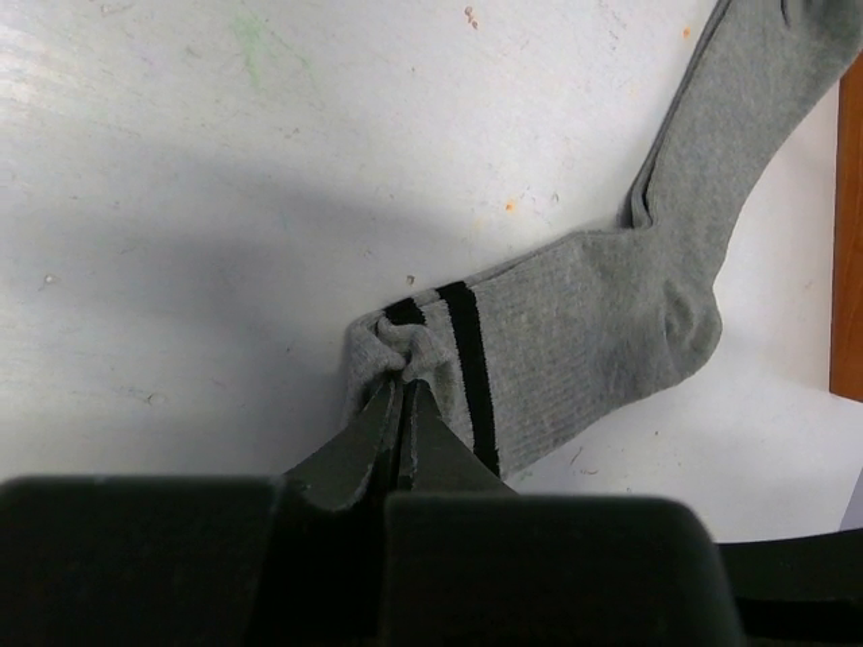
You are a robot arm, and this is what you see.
| side shift to align with the soft grey knit sock (cm) | right by 5.7 |
| the soft grey knit sock ahead of fingertips along the tool axis (cm) | 4.2 |
